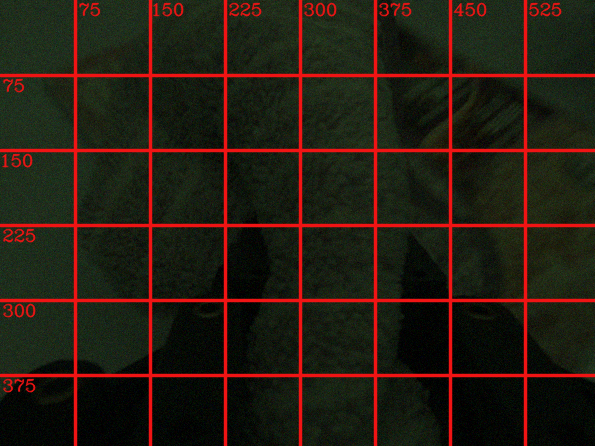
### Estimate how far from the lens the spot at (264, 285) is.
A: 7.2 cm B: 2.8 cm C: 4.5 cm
A

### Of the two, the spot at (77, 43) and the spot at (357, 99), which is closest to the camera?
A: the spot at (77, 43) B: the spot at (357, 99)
B

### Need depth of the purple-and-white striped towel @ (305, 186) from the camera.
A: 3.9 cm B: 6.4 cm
B

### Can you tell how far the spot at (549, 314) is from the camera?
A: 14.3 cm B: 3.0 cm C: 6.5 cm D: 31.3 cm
A

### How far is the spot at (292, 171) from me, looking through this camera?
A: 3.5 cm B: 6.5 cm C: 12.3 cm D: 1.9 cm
B

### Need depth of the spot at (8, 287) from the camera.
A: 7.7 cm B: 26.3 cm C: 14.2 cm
C

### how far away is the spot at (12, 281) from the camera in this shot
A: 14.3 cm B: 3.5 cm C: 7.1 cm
A

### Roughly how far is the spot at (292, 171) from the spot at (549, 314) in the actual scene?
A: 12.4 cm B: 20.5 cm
A

